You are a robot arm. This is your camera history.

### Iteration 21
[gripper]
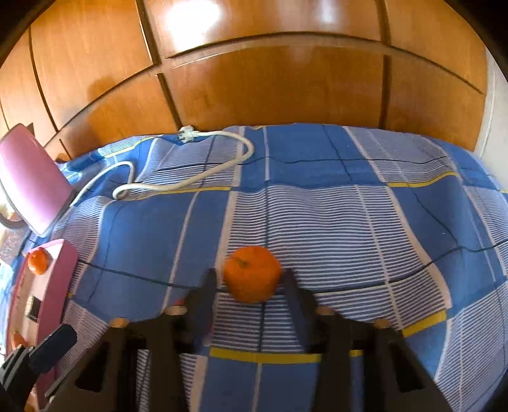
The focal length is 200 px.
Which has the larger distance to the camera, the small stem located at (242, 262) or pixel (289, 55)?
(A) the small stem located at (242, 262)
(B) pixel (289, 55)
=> B
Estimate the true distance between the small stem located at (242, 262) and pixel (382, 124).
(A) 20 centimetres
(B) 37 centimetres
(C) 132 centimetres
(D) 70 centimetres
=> B

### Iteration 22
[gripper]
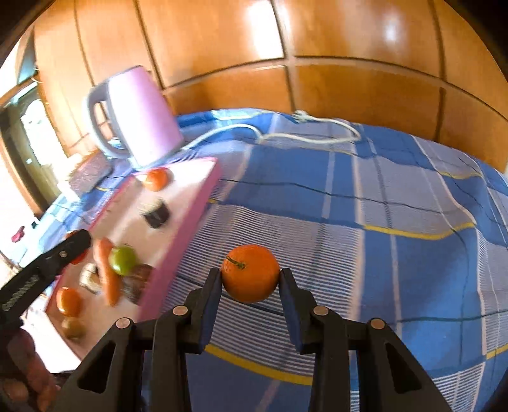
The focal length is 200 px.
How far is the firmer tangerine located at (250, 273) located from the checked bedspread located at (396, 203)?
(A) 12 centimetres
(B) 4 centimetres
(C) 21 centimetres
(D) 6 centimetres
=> C
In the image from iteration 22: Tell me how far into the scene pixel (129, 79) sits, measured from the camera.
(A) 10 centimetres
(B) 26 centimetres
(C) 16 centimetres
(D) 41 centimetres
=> B
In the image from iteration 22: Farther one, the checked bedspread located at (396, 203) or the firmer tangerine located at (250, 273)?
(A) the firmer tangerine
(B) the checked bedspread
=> B
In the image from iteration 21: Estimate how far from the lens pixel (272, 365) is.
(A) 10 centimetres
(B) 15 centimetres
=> A
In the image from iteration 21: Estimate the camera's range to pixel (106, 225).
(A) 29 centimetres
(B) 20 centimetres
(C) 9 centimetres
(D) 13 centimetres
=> B
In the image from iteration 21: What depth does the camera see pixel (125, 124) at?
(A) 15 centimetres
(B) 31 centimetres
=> B
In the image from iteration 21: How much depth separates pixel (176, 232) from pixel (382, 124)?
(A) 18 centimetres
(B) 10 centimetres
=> B
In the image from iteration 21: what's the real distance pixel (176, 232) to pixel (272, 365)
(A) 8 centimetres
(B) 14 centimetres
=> B
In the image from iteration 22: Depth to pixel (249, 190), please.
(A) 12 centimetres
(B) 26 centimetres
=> B
